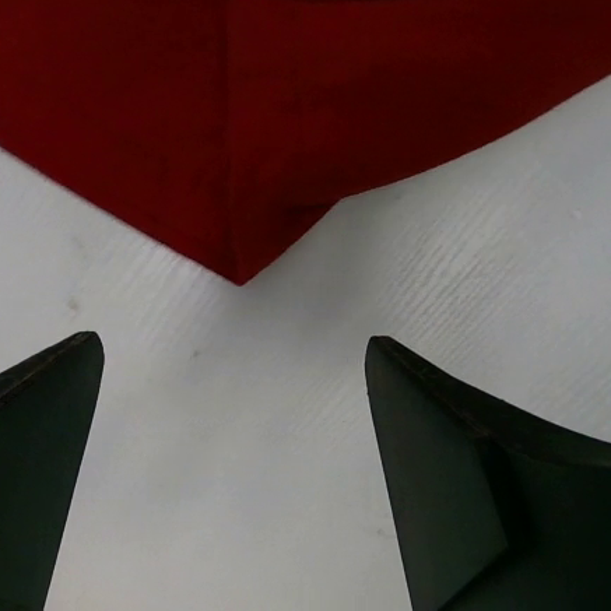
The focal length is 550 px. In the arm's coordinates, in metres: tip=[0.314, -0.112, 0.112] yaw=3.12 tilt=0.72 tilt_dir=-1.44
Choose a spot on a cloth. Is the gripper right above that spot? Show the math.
Cloth: at (213, 87)
Where the gripper would land: (269, 286)
Gap right in the image ≈ -0.023 m
Gap up in the image ≈ 0.084 m
Image right, in the arm's axes = (cos(yaw), sin(yaw)) = (cos(3.12), sin(3.12)) = (-1.000, 0.022)
Image up, in the arm's axes = (-sin(yaw), cos(yaw)) = (-0.022, -1.000)
Move = gap right × image right + gap up × image up = -0.023 × (-1.000, 0.022) + 0.084 × (-0.022, -1.000) = (0.021, -0.085) m
New position = tip + move = (0.314, -0.112) + (0.021, -0.085) = (0.335, -0.197) m
Length of the move = √(0.021² + (-0.085)²) = 0.088 m
Lined up (within 0.02 m)? 0.088 ≥ 0.02, so no
